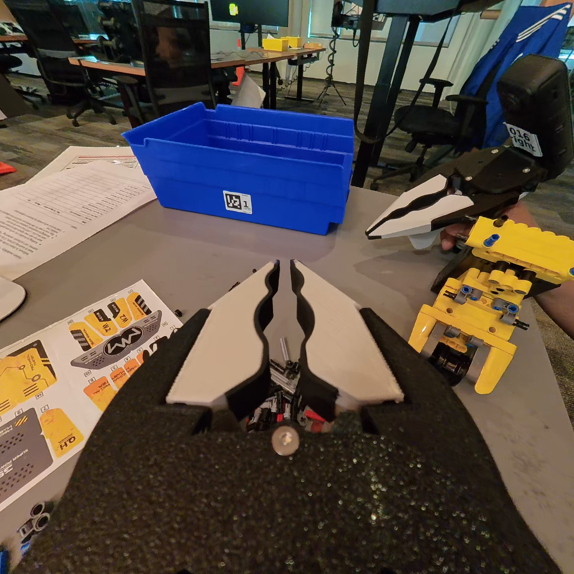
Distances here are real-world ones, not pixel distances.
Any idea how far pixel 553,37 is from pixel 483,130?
43.7 cm
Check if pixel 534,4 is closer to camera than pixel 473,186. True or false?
false
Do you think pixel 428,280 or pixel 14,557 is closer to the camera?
pixel 14,557
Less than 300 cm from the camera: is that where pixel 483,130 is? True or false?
true
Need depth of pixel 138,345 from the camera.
22.1 cm
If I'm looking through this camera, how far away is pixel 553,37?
126.1 cm
